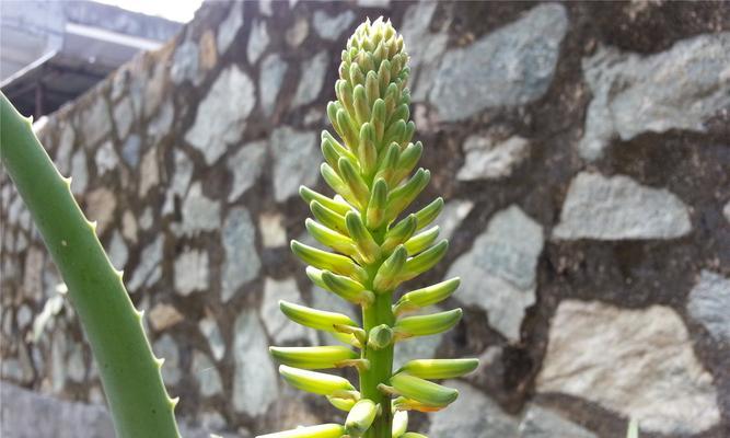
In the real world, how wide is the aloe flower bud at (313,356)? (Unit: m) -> 0.006m
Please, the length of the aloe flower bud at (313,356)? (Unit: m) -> 0.026m
